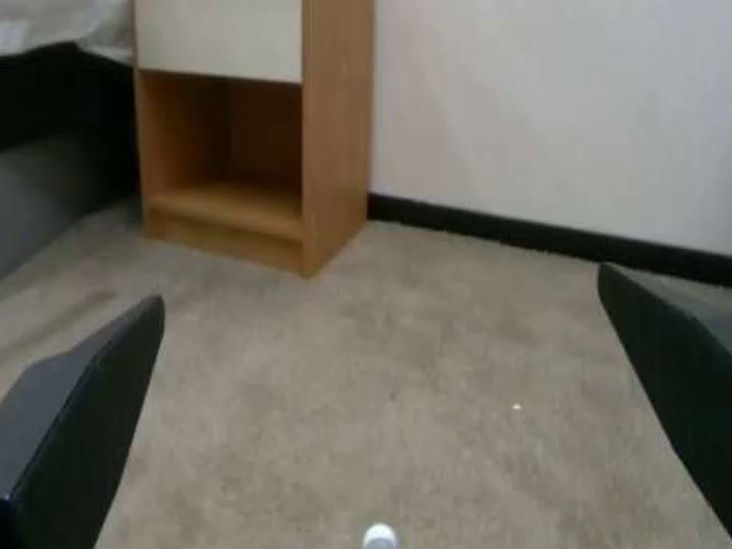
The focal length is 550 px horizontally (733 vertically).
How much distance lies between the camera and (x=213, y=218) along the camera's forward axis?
3.543 feet

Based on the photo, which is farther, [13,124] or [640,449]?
[13,124]

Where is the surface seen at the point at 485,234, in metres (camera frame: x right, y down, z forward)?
(0.262, -0.069, 1.217)

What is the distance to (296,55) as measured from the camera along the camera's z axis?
91.8cm

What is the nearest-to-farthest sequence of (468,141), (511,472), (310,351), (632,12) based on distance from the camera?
(511,472) → (310,351) → (632,12) → (468,141)

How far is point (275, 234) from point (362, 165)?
0.909 feet

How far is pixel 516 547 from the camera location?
1.828 ft

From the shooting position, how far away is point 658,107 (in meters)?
1.040

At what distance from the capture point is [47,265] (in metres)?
1.010

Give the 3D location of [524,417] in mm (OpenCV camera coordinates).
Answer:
(204, 139, 727)

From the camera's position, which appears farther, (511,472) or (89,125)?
(89,125)

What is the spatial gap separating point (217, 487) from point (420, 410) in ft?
0.884

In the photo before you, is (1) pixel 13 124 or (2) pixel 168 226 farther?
(2) pixel 168 226

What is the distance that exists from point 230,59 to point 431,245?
508mm

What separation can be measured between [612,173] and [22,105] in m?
1.114

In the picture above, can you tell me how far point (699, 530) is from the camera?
0.588 m

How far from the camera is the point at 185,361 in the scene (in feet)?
2.575

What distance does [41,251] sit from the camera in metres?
1.053

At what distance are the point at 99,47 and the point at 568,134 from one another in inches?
36.49

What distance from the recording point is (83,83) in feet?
3.438

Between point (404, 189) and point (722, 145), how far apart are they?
61.7 cm

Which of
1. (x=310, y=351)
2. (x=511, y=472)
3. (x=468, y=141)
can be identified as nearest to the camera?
(x=511, y=472)

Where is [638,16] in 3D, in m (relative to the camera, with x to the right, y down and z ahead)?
(0.503, -0.360, 1.011)
